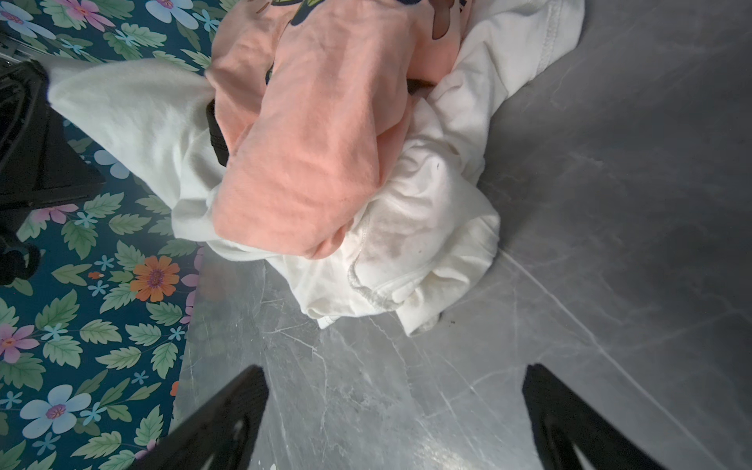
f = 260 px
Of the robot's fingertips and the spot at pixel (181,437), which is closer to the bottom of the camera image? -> the spot at pixel (181,437)
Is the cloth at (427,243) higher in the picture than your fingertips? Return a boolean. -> true
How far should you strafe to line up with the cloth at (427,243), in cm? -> 2 cm right
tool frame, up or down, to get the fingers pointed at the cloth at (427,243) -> up
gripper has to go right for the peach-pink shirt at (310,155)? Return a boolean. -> false
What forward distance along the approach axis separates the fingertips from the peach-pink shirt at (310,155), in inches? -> 3 in
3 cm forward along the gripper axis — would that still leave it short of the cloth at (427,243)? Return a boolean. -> true
